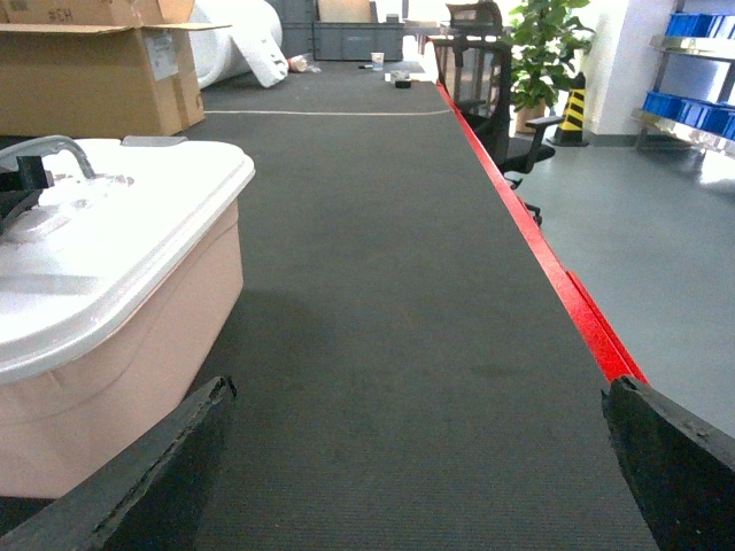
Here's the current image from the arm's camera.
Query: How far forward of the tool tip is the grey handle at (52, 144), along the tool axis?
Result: about 26.8 cm
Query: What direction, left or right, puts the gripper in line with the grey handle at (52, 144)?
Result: left
